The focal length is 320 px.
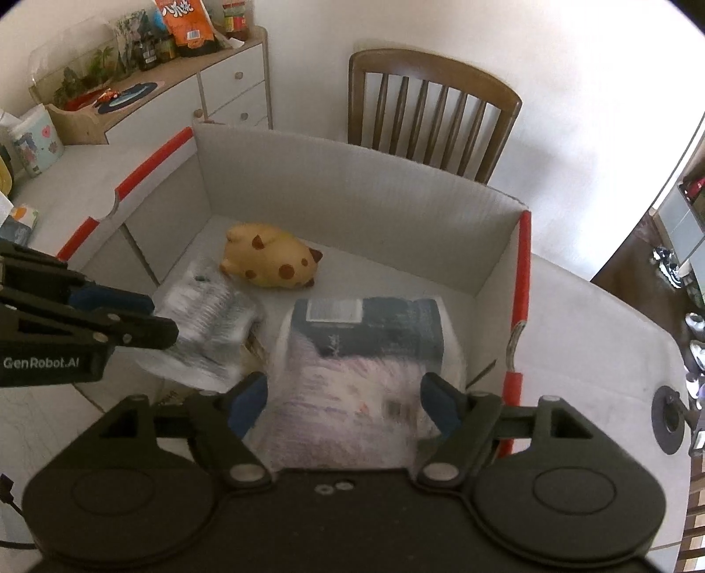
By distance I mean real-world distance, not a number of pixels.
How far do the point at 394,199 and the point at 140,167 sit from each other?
0.196m

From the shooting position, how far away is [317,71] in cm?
80.4

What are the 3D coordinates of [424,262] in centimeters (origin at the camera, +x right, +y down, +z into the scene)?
(6.6, -3.3, 26.7)

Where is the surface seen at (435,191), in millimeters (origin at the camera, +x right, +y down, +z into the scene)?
(62, -75, 209)

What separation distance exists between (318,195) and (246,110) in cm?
80.0

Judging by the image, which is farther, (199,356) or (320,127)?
(320,127)

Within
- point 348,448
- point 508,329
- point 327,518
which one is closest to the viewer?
point 327,518

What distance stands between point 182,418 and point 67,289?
120mm

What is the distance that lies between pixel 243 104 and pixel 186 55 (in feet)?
0.794

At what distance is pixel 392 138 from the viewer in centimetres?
88.1

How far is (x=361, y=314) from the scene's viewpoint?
6.20 inches

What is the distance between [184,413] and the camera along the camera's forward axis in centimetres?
7.9

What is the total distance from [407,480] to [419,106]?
950 millimetres

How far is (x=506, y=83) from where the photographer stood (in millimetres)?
644

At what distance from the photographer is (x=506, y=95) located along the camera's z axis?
2.027 ft

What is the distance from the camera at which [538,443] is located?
0.198 ft

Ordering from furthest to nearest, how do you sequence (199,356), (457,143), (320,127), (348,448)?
(320,127)
(457,143)
(199,356)
(348,448)

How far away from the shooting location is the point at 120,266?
0.214 meters

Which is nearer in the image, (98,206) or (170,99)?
(98,206)

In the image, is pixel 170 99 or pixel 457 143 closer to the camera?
pixel 170 99

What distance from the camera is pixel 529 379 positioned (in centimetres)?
24.1

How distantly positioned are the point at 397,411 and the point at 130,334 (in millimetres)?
127

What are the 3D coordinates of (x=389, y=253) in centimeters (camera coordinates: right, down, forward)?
(3.7, -4.0, 27.6)
